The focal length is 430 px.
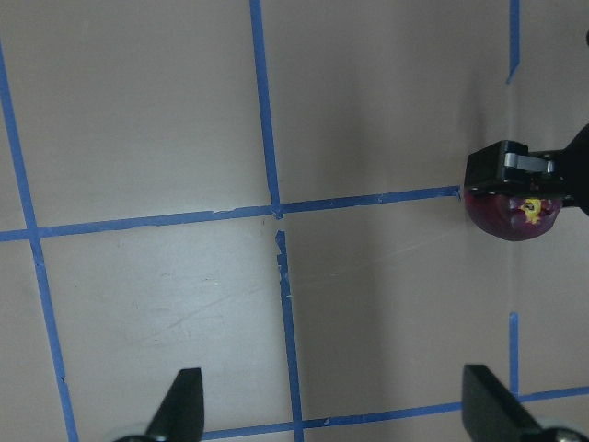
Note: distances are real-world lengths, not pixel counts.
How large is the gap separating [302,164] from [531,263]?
0.26 meters

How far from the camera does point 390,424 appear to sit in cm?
47.2

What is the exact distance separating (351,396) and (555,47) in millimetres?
409

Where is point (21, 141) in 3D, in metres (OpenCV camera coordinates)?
(-0.260, -0.077, 0.402)

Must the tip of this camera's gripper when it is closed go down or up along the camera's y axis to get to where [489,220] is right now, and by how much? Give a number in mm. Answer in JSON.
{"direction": "up", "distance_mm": 59}

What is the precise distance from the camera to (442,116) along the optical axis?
0.42 meters

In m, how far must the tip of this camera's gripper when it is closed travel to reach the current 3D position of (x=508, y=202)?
0.27

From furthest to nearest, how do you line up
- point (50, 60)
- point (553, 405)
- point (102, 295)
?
point (553, 405), point (102, 295), point (50, 60)

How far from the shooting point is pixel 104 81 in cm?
39.6

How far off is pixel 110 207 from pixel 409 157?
0.973 ft

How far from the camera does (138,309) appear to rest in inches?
17.18

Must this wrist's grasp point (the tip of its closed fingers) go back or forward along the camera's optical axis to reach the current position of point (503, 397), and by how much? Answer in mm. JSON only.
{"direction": "back", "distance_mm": 40}

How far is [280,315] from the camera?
0.44 meters

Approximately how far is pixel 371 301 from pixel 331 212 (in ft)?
0.34

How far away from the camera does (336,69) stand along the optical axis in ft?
1.33

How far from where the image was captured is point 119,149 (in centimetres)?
40.8

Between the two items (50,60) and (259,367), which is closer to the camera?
(50,60)

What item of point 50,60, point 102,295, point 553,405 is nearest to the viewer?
point 50,60

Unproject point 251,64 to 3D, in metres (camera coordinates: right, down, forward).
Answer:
(-0.042, -0.148, 0.400)

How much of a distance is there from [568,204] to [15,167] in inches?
19.78

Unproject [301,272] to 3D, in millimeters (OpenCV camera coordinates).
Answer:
(5, 51, 437)

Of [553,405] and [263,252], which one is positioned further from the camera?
[553,405]

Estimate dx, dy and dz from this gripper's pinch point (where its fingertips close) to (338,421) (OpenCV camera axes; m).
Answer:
(0.033, 0.160, 0.307)

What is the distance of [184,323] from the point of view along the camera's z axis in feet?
1.45

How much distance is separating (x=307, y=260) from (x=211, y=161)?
137 mm

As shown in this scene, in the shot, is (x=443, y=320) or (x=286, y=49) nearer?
(x=286, y=49)

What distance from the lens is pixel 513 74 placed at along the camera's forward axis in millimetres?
412
